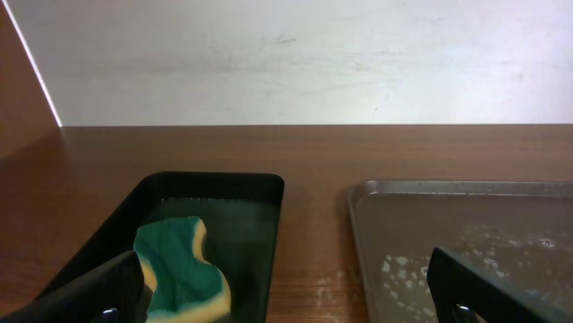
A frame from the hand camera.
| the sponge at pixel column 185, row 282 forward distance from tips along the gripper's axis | 11.0 cm |
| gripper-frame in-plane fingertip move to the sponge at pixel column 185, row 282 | left 8.8 cm, then down 13.3 cm |
